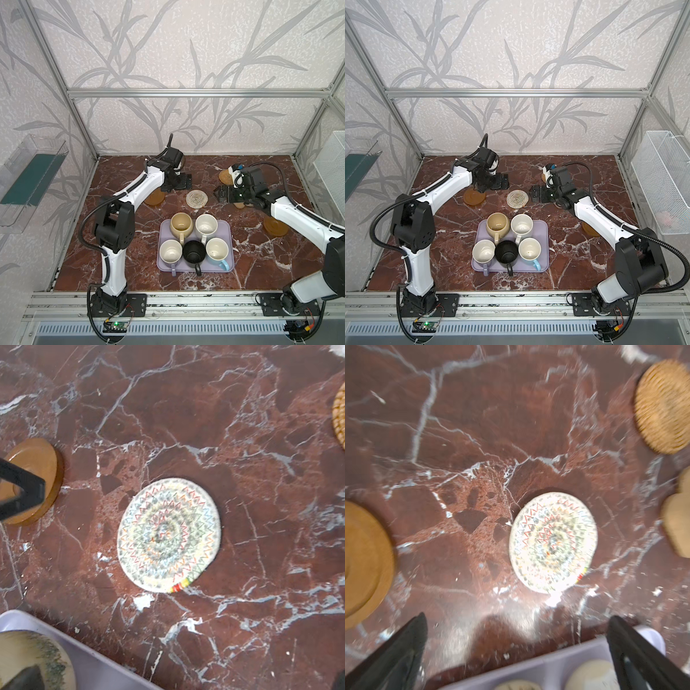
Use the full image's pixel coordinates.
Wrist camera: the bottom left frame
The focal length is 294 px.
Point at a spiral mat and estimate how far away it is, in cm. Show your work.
Location: (168, 533)
Edges: (126, 576), (208, 494)
Apparent size = sqrt((208 - 126)^2 + (576 - 494)^2) = 116 px
Real size: about 10.8 cm
Distance from the camera = focal length * real size / apparent size = 294 * 10.8 / 116 = 27.4 cm
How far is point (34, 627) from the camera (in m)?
0.31
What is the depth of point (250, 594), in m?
0.24
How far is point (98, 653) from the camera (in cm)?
27.2
